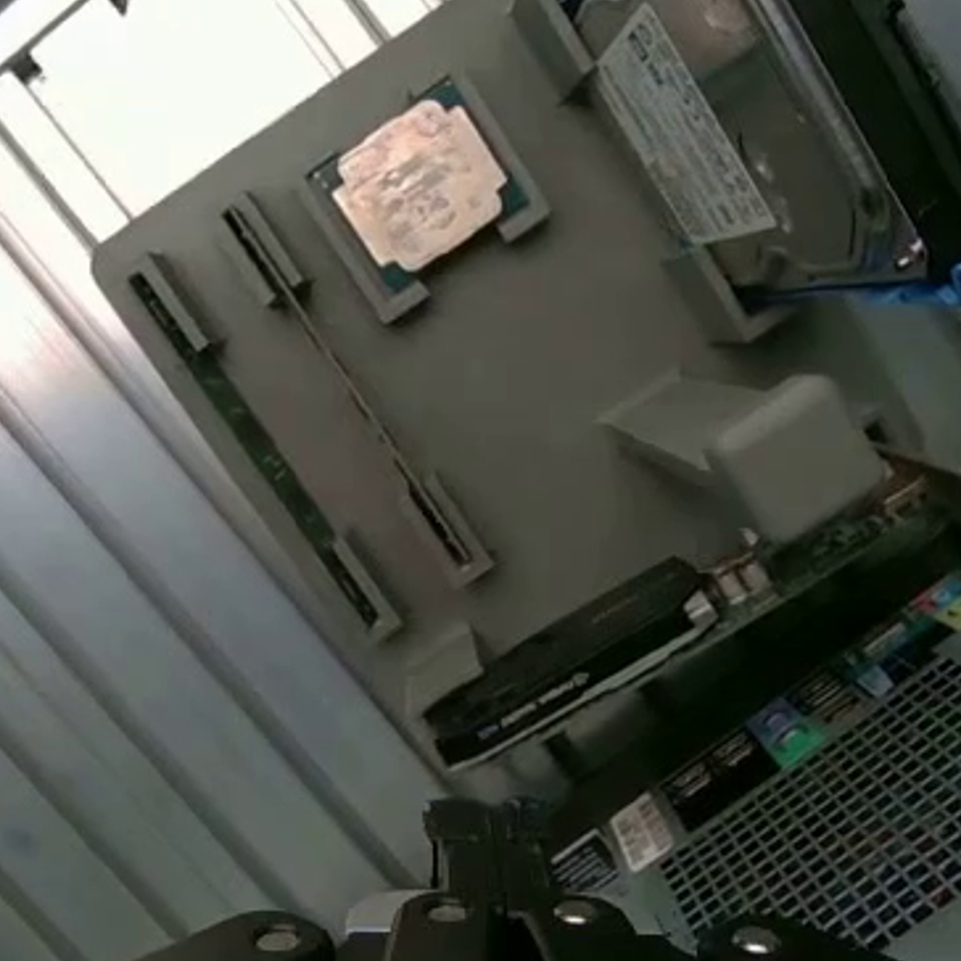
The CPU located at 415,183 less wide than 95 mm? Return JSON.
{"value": true}
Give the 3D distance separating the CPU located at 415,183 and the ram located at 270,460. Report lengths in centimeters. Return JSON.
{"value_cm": 10}
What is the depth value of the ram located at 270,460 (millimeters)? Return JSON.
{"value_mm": 341}
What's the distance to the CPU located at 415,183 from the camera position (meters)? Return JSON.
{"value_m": 0.33}
